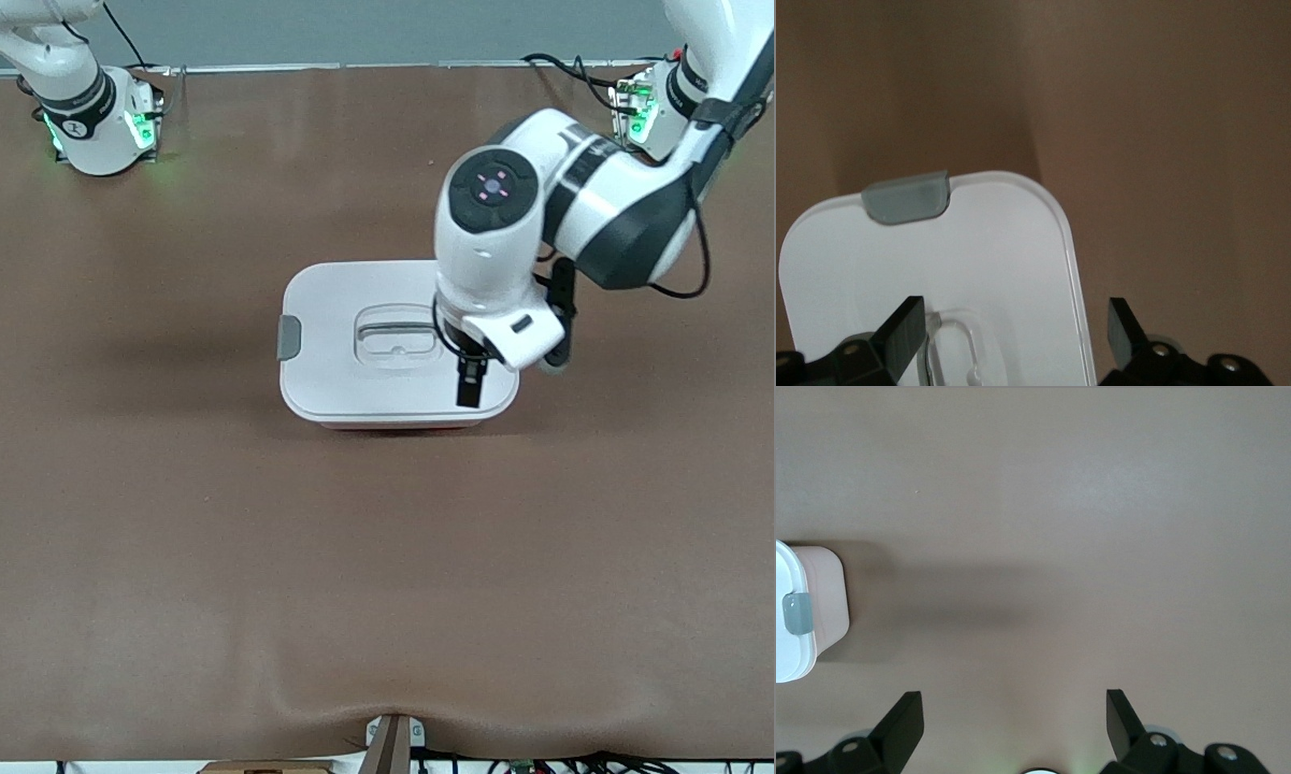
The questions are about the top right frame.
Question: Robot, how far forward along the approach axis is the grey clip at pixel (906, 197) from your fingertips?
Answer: 6.7 cm

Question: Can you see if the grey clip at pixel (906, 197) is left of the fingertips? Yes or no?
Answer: yes

